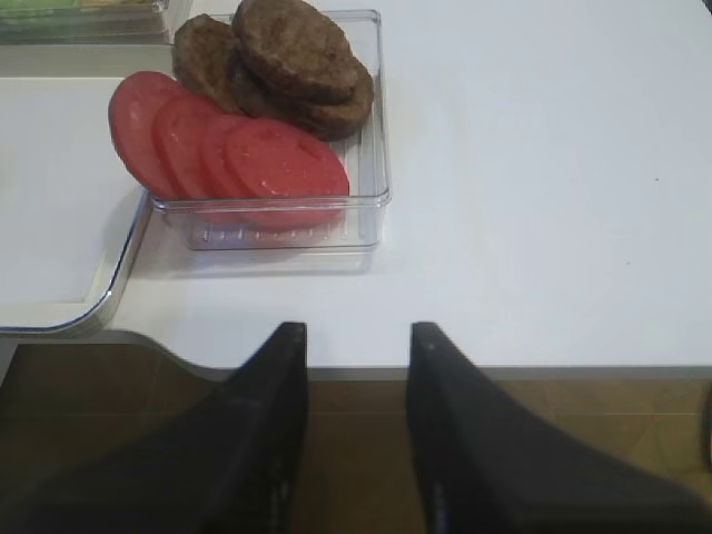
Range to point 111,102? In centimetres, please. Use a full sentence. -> Point 111,102 is at a depth of 29.2 cm.
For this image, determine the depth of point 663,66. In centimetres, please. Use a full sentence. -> Relative to the camera, point 663,66 sits at a depth of 43.9 cm.
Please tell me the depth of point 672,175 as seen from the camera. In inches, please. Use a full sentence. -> In camera coordinates, point 672,175 has a depth of 14.5 in.
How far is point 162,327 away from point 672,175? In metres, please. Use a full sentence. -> Measured in 3D, the distance from point 162,327 to point 672,175 is 0.340 m.
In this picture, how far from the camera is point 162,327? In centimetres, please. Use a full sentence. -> The distance between the lens and point 162,327 is 30.3 cm.
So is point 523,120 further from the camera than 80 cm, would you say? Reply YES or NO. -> NO.
